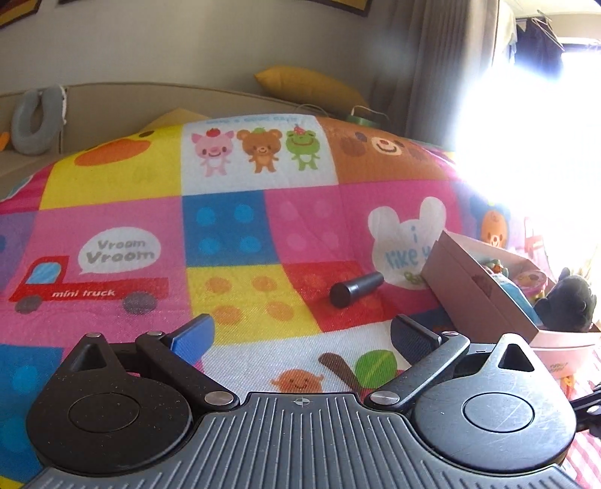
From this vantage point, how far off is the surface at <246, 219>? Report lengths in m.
0.304 m
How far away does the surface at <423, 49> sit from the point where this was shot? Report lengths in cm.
67.2 cm
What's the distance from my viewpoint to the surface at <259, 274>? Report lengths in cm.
26.1 cm
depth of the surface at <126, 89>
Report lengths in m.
0.756 m
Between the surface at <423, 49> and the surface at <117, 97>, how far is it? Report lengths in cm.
107.4 cm
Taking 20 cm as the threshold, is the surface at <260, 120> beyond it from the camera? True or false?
true
